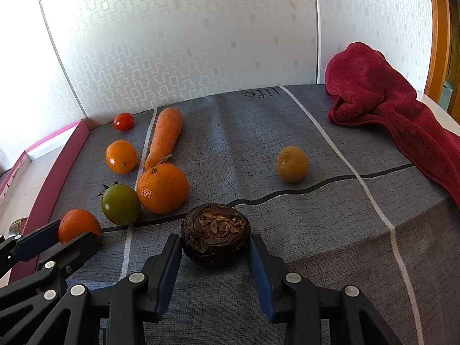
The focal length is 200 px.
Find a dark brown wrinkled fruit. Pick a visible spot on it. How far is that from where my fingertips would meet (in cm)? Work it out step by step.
Where the fingertips would meet: pixel (216, 241), depth ~ 12.9 cm
Dark brown wrinkled fruit: pixel (215, 233), depth ~ 11.3 cm
Forward = object depth - fingertip depth = 11.3 - 12.9 = -1.6 cm
Right of the fingertips ~ -0.1 cm
Down from the fingertips ~ -0.9 cm
Distance = sqrt(forward**2 + right**2 + down**2) = sqrt((-1.6)**2 + (-0.1)**2 + (-0.9)**2) = 1.8 cm
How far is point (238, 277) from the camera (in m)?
0.11
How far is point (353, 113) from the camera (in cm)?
17.5
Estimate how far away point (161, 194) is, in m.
0.14
